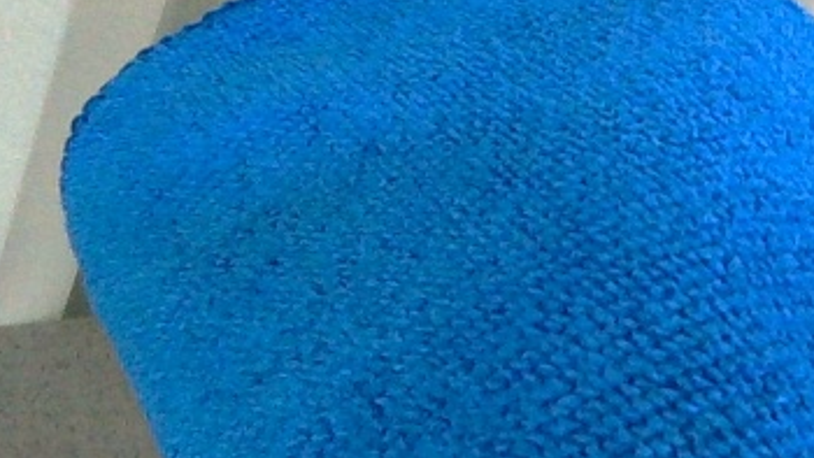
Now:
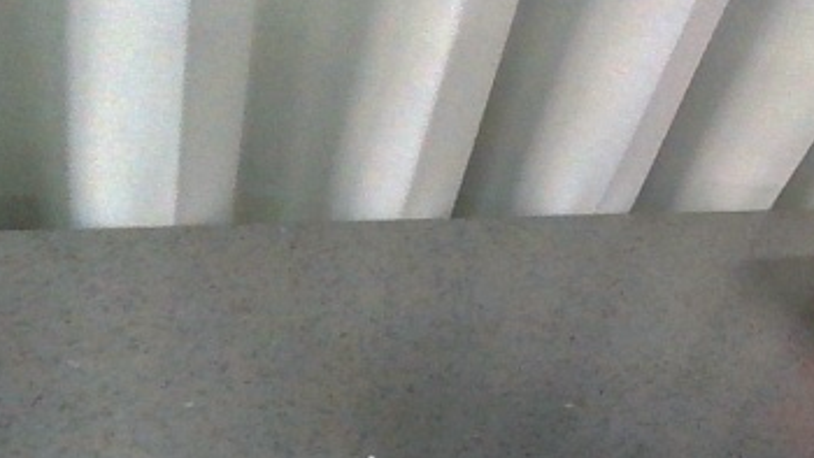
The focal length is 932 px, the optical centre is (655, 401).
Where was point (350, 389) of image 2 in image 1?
out of view
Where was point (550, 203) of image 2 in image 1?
out of view
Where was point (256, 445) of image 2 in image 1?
out of view
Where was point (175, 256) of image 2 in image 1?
out of view
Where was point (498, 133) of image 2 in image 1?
out of view
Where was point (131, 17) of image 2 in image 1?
out of view
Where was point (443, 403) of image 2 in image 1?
out of view
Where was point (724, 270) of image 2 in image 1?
hidden
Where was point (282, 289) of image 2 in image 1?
out of view
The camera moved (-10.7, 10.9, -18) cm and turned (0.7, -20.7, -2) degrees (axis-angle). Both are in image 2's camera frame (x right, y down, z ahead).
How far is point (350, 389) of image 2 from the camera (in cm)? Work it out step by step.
Match in image 1: out of view, so can't triangulate
Estimated depth ≈ 52.5 cm
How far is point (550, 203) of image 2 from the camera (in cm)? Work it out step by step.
Match in image 1: out of view, so can't triangulate
Estimated depth ≈ 72.3 cm
